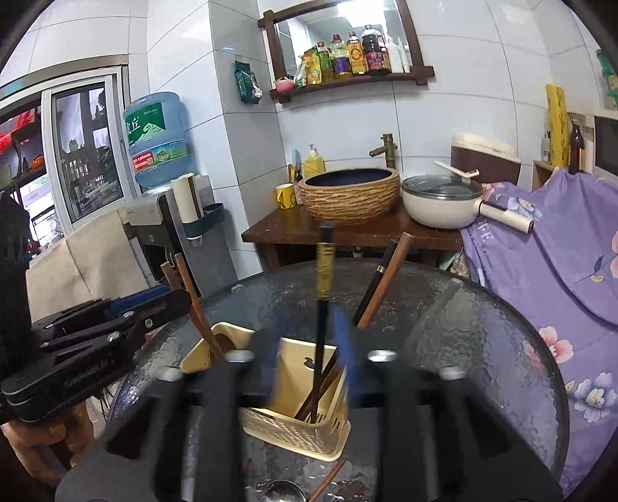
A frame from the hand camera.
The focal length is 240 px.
Prompt: For the log: distance between pixel [362, 184] and pixel [346, 328]?
A. 66.8 cm
B. 30.8 cm
Response: A

Prompt: Please report the distance between the lens and pixel [317, 161].
A. 108.4 cm
B. 330.2 cm
C. 62.1 cm
D. 189.2 cm
Response: A

Prompt: Guess how far pixel [359, 267] is from the lens.
A. 33.8 cm
B. 57.2 cm
Response: B

Prompt: Can you measure pixel [170, 153] to pixel [317, 161]?
A. 66.4 cm
B. 36.7 cm
C. 20.3 cm
D. 11.2 cm
Response: A

Prompt: Is pixel [362, 184] out past 30 cm from the camera?
A. Yes
B. No
Response: A

Prompt: Okay, pixel [426, 334] versus pixel [170, 153]: which one's closer to the camera?
A. pixel [426, 334]
B. pixel [170, 153]
Response: A

Prompt: Give the depth of pixel [346, 328] relative to the camera.
A. 9.8 cm
B. 6.3 cm
Response: A

